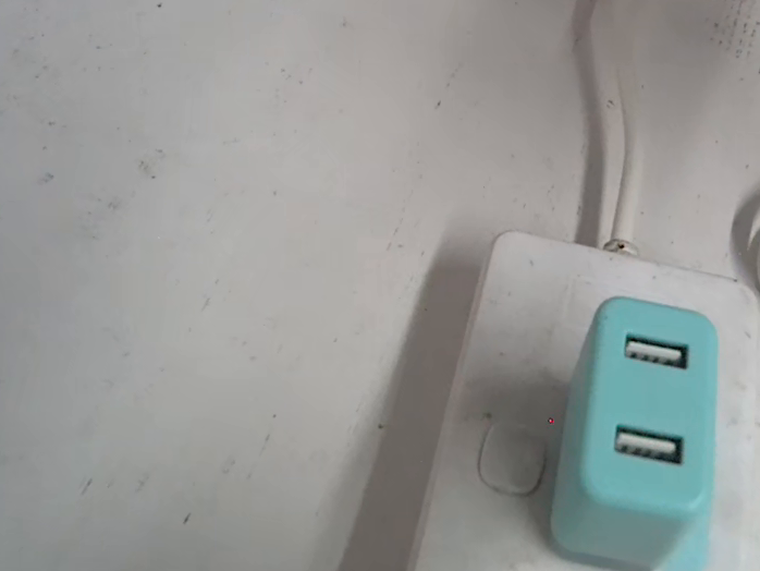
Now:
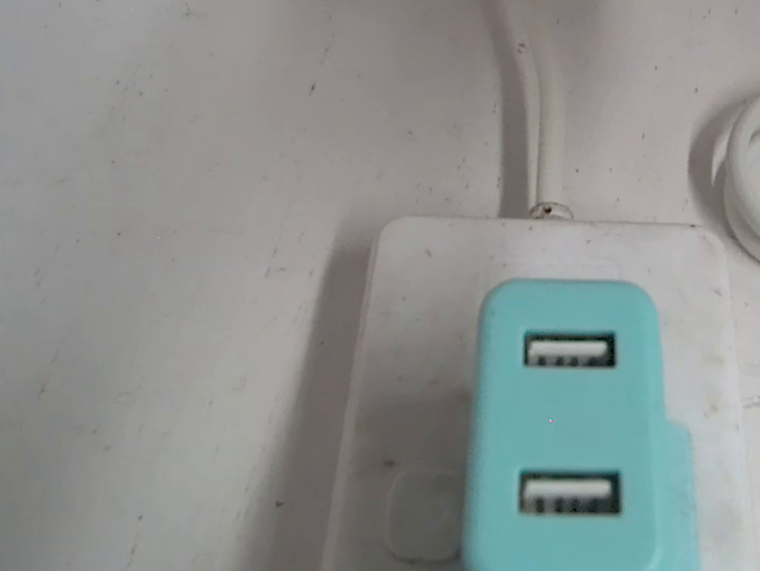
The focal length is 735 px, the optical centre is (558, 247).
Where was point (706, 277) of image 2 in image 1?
[739, 315]
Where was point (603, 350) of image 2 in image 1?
[678, 356]
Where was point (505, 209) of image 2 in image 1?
[581, 235]
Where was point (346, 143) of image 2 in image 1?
[461, 155]
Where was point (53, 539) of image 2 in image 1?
[207, 419]
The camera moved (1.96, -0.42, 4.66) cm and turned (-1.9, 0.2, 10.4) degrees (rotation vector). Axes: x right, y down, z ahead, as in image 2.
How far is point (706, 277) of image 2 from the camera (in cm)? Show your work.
Same point in image 1: (739, 315)
Lens distortion: small
With the camera's turn undone = (739, 315) rotated by (1.9, -0.2, -10.4) degrees = (743, 257)
Disparity in x = 743 − 706 = 37 px
Pixels from centre = 743 − 558 = 185 px
Depth = (focal length × move right − pixels from centre × move ahead) ÷ disparity = (735 × 1.96 − 185 × 4.66) ÷ 37 = (1440.6 − 862.1) ÷ 37 = 578.5 ÷ 37 = 15.6 cm
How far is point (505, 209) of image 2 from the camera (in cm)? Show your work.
Same point in image 1: (581, 235)
Lens distortion: small
With the camera's turn undone = (581, 235) rotated by (1.9, -0.2, -10.4) degrees = (574, 207)
Disparity in x = 574 − 505 = 69 px
Pixels from centre = 574 − 558 = 16 px
Depth = (focal length × move right − pixels from centre × move ahead) ÷ disparity = (735 × 1.96 − 16 × 4.66) ÷ 69 = (1440.6 − 74.56) ÷ 69 = 1366.04 ÷ 69 = 19.8 cm
